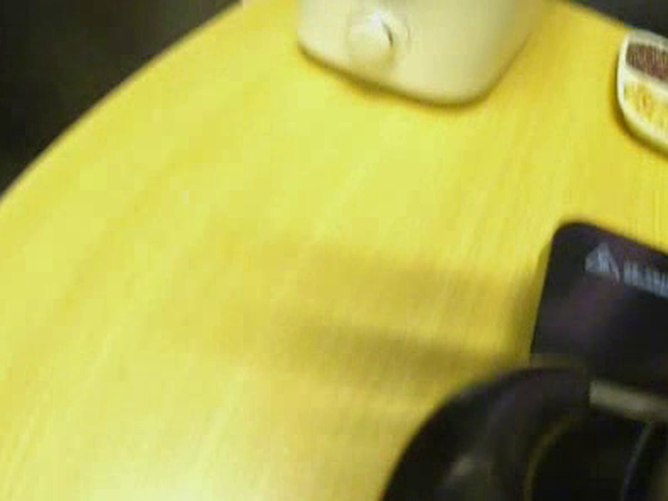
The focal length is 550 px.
Camera distance of the surface at 425,318?
Answer:
around 0.213 meters
The surface at 478,255 is how far from the camera?
Answer:
around 0.233 meters
Which of these two is further from the camera: the surface at 386,179, the surface at 279,17?
Answer:
the surface at 279,17
Am I right that the surface at 514,128 is closer to the camera than the surface at 311,367, or not?
Answer:
nope
What is the direct line distance between the surface at 311,367 and the surface at 386,179?
Answer:
around 0.110 meters
Say the depth of the surface at 255,99.
Answer:
around 0.282 meters
Any idea how far the surface at 425,318 is from the surface at 514,128?
Answer:
around 0.149 meters
